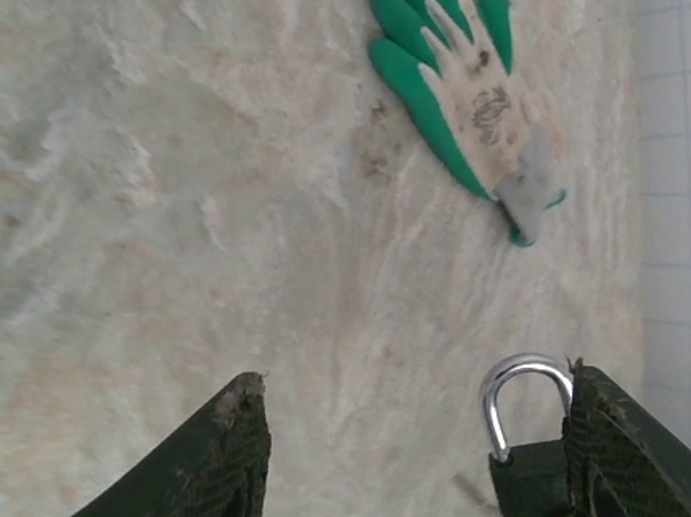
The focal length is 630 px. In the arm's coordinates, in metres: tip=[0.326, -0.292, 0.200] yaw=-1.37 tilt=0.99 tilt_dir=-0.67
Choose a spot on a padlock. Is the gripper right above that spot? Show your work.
Padlock: pixel (529, 472)
Spot straight below the gripper: (2, 315)
Gap right in the picture ≈ 0.080 m
Gap up in the picture ≈ -0.038 m
Picture right, in the arm's axes = (cos(yaw), sin(yaw)) = (cos(-1.37), sin(-1.37)) = (0.199, -0.980)
Picture up, in the arm's axes = (-sin(yaw), cos(yaw)) = (0.980, 0.199)
Move = gap right × picture right + gap up × picture up = 0.080 × (0.199, -0.980) + (-0.038) × (0.980, 0.199) = (-0.021, -0.086) m
Goal = tip + move = (0.326, -0.292) + (-0.021, -0.086) = (0.305, -0.378) m
Length of the move = √((-0.021)² + (-0.086)²) = 0.089 m
Lined up (within 0.02 m)? 0.089 ≥ 0.02, so no
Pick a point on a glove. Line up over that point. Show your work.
Glove: pixel (444, 55)
Spot straight below the gripper: (2, 315)
Gap right in the picture ≈ 0.217 m
Gap up in the picture ≈ 0.137 m
Picture right, in the arm's axes = (cos(yaw), sin(yaw)) = (cos(-1.37), sin(-1.37)) = (0.199, -0.980)
Picture up, in the arm's axes = (-sin(yaw), cos(yaw)) = (0.980, 0.199)
Move = gap right × picture right + gap up × picture up = 0.217 × (0.199, -0.980) + 0.137 × (0.980, 0.199) = (0.177, -0.185) m
Goal = tip + move = (0.326, -0.292) + (0.177, -0.185) = (0.503, -0.477) m
Length of the move = √(0.177² + (-0.185)²) = 0.256 m
Lined up to begin with (within 0.02 m)? 0.256 ≥ 0.02, so no
